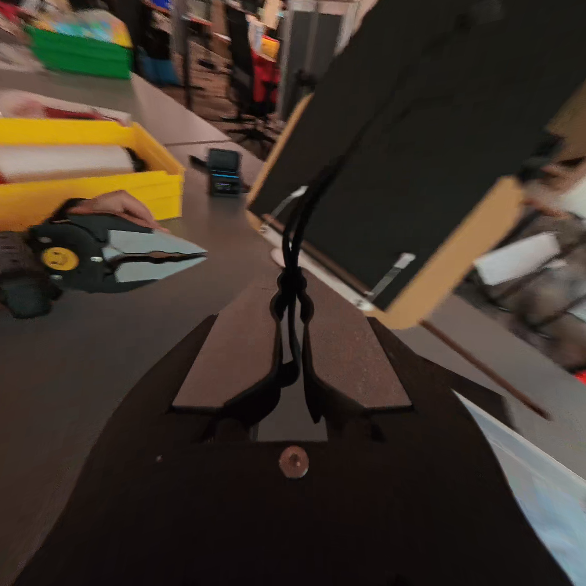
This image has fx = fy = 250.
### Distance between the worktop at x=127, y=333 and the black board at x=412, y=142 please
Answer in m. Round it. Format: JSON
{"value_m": 0.46}

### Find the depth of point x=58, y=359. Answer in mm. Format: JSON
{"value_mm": 287}

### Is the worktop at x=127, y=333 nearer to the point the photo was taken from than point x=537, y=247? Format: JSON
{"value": true}

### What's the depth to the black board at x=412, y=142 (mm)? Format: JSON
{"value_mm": 326}

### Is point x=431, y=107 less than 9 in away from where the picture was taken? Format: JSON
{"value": false}

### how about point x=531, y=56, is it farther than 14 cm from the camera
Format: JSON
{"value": true}

